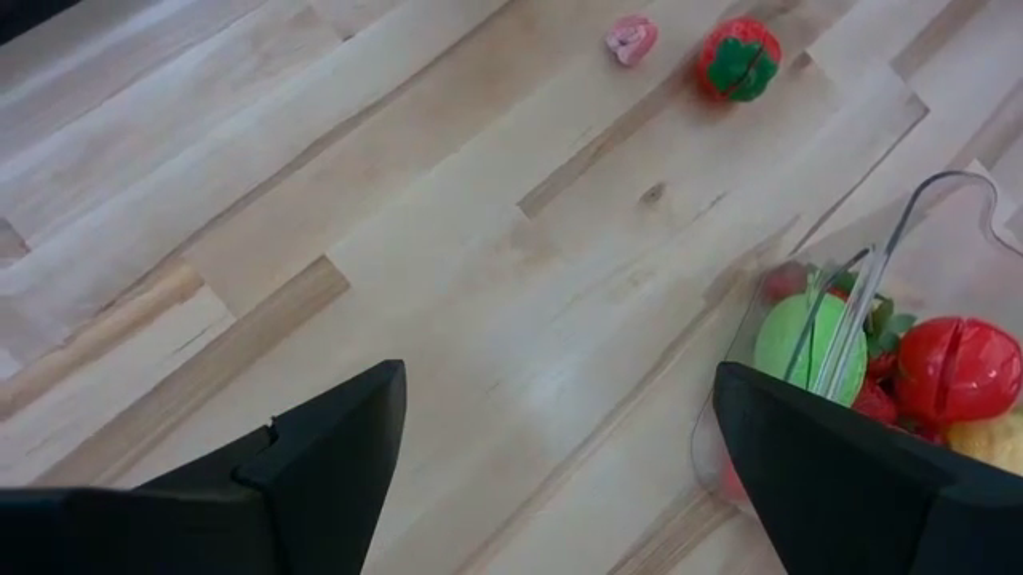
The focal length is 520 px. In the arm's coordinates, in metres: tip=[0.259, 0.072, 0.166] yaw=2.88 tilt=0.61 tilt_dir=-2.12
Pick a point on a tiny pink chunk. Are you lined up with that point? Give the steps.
Tiny pink chunk: at (630, 39)
Spot straight below the gripper: (472, 403)
Error right in the picture ≈ 0.084 m
Error up in the picture ≈ 0.206 m
Picture right, in the arm's axes = (cos(yaw), sin(yaw)) = (cos(2.88), sin(2.88)) = (-0.966, 0.259)
Picture up, in the arm's axes = (-sin(yaw), cos(yaw)) = (-0.259, -0.966)
Move = error right × picture right + error up × picture up = 0.084 × (-0.966, 0.259) + 0.206 × (-0.259, -0.966) = (-0.134, -0.177) m
Goal = tip + move = (0.259, 0.072) + (-0.134, -0.177) = (0.125, -0.105) m
Length of the move = √((-0.134)² + (-0.177)²) = 0.222 m
Lined up (within 0.02 m)? 0.222 ≥ 0.02, so no
